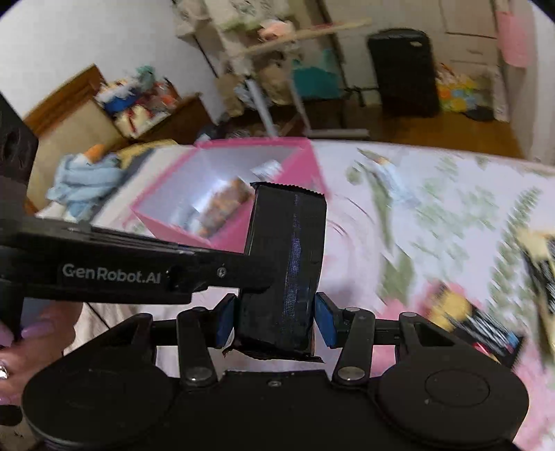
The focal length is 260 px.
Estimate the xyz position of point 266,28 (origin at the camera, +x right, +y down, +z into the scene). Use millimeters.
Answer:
(-35, -949, 870)

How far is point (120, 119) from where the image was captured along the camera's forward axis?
3.783ft

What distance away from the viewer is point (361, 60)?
1.281m

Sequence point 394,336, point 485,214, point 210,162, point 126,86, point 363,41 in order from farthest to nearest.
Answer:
1. point 363,41
2. point 126,86
3. point 210,162
4. point 485,214
5. point 394,336

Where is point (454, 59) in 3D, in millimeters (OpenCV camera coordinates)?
(1098, -1100, 988)

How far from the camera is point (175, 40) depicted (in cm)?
137.5

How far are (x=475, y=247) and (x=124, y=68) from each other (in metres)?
1.877

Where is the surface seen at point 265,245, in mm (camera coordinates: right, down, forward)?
(-4, 3, 138)

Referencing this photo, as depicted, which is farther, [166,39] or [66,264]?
[166,39]

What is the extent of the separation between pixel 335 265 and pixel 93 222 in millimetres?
900

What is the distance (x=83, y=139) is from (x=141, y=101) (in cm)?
41.8

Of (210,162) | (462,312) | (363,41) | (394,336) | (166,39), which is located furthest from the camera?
(166,39)

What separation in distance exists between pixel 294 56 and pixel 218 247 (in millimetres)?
1687

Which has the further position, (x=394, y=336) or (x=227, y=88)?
(x=227, y=88)

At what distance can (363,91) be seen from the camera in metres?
1.478

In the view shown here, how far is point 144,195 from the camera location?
1.491ft

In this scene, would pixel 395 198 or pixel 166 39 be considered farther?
pixel 166 39

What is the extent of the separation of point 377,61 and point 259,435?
159.1cm

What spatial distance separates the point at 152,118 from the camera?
1.235m

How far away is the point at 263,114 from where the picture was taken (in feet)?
3.482

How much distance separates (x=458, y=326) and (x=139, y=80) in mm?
1726

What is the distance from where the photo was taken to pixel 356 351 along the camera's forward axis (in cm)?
6.6

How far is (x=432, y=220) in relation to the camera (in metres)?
0.301
